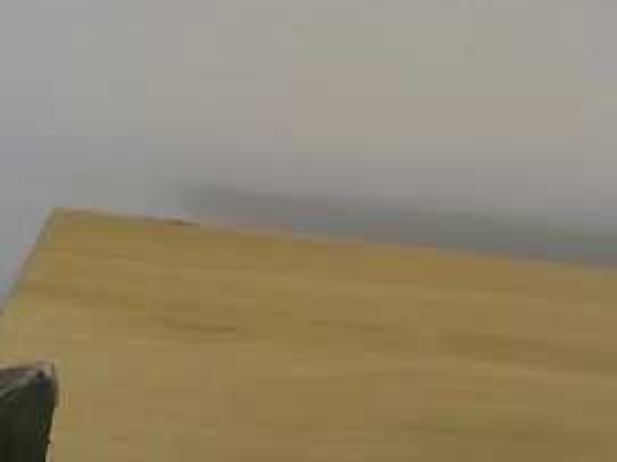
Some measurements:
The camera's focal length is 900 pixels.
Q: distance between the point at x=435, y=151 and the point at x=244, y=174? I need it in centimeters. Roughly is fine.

Roughly 7 cm in a straight line.

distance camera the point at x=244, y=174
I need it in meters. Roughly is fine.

Depth: 0.32 m.

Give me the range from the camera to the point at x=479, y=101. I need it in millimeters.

Roughly 282 mm.

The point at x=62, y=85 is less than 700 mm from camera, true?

Yes.

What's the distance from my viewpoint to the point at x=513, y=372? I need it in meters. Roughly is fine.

0.23 m, roughly.

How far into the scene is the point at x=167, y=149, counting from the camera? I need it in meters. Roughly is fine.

0.33 m from the camera.

